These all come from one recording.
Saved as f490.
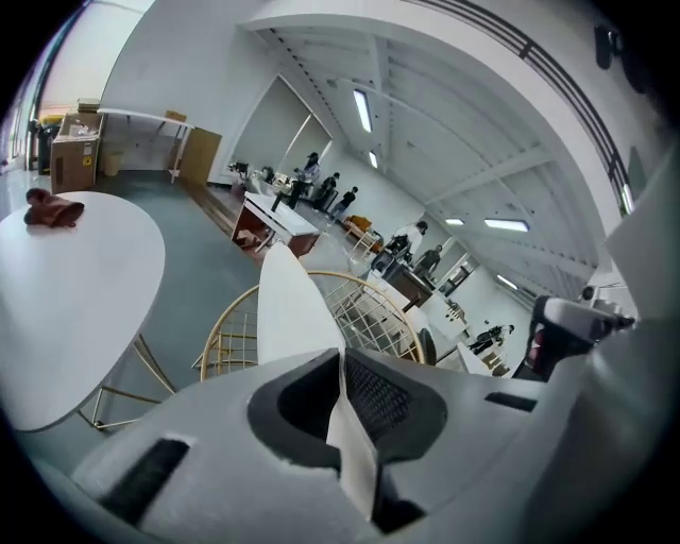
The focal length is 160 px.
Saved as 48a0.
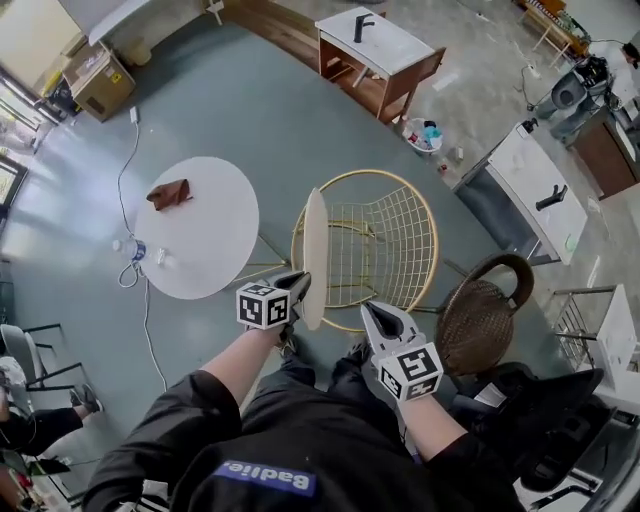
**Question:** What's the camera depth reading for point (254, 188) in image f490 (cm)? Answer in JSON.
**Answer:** {"answer_cm": 273}

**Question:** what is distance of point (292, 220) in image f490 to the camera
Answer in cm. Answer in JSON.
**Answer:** {"answer_cm": 131}

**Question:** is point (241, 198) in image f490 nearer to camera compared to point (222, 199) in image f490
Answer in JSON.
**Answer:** {"answer": false}

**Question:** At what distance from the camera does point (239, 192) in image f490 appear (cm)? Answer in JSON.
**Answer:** {"answer_cm": 284}

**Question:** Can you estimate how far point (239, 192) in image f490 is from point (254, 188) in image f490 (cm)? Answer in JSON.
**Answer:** {"answer_cm": 43}

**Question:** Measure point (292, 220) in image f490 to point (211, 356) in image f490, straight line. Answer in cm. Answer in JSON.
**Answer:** {"answer_cm": 112}

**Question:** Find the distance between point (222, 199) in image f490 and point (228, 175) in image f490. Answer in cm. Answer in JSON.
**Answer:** {"answer_cm": 81}

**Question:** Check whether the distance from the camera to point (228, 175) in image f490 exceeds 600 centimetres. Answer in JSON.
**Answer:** {"answer": false}

